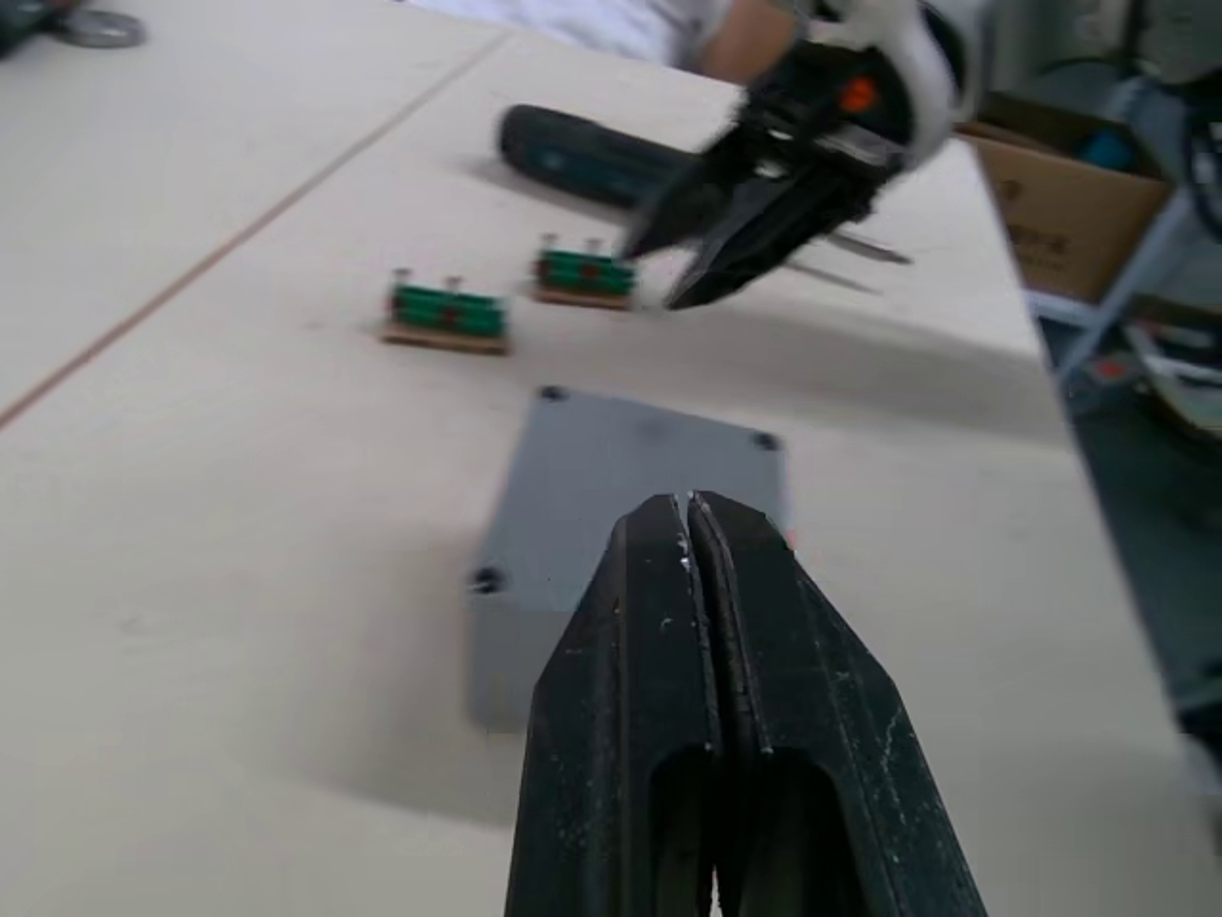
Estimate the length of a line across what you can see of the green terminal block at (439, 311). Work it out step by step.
True size ~ 4.6 cm
Edges: (388, 305), (504, 320)
Size in pixels = sqrt((504 - 388)**2 + (320 - 305)**2) = 117 px
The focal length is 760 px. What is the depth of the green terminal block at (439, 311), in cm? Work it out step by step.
Depth = focal length * true size / size in pixels = 760 * 4.6 / 117 = 29.9 cm
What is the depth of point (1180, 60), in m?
0.276
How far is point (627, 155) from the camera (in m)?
0.405
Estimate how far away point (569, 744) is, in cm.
6.0
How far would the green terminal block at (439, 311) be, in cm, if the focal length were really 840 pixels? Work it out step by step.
Depth = focal length * true size / size in pixels = 840 * 4.6 / 117 = 33.0 cm
